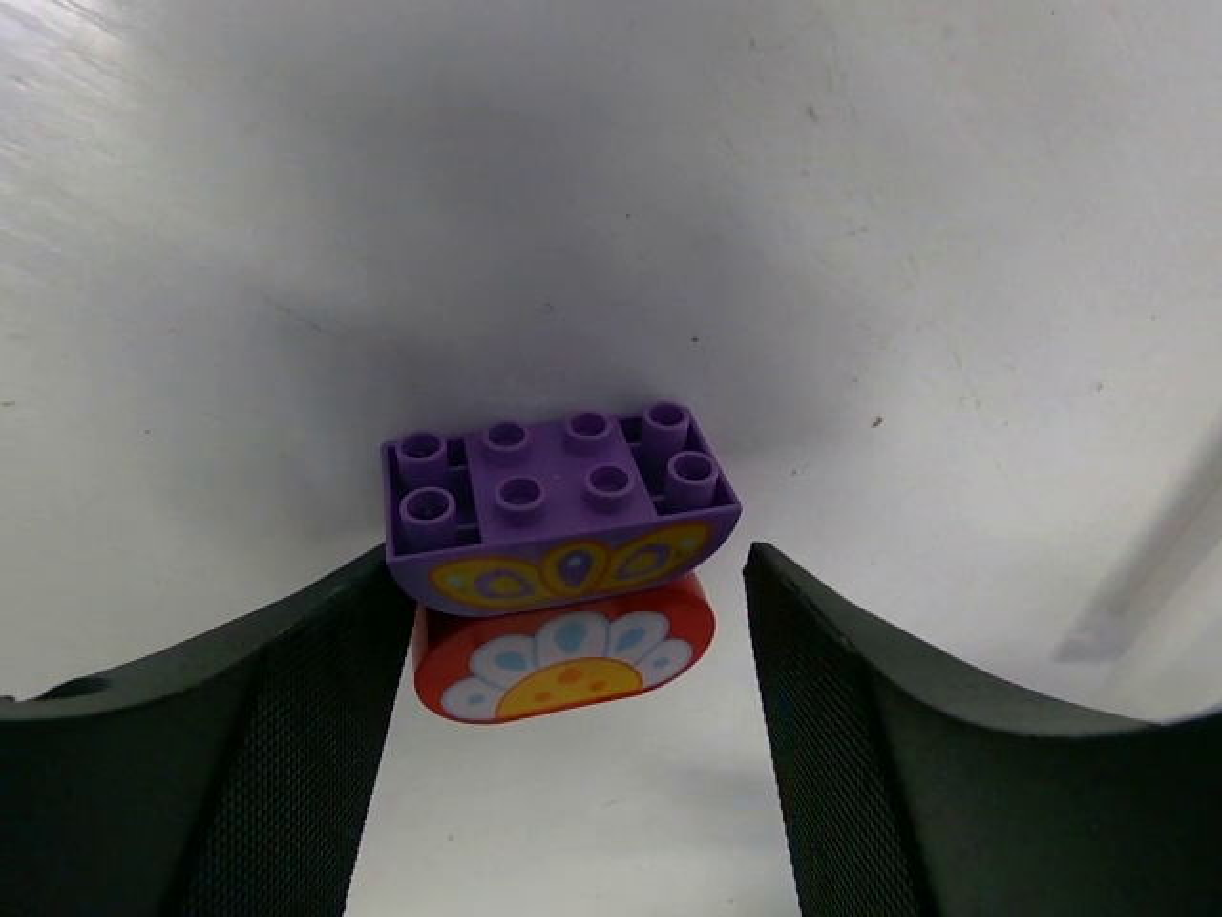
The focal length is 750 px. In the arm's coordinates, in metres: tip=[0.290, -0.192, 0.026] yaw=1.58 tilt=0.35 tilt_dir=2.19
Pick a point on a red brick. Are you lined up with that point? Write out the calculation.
Red brick: pixel (564, 661)
Going straight down, the gripper lands at: (578, 552)
Gap right in the picture ≈ -0.007 m
Gap up in the picture ≈ -0.014 m
Picture right, in the arm's axes = (cos(yaw), sin(yaw)) = (cos(1.58), sin(1.58)) = (-0.009, 1.000)
Picture up, in the arm's axes = (-sin(yaw), cos(yaw)) = (-1.000, -0.009)
Move = gap right · picture right + gap up · picture up = -0.007 · (-0.009, 1.000) + (-0.014) · (-1.000, -0.009) = (0.014, -0.007) m
Goal = tip + move = (0.290, -0.192) + (0.014, -0.007) = (0.304, -0.199) m
Distance to move = √(0.014² + (-0.007)²) = 0.016 m
Lined up (within 0.02 m)? 0.016 < 0.02, so yes
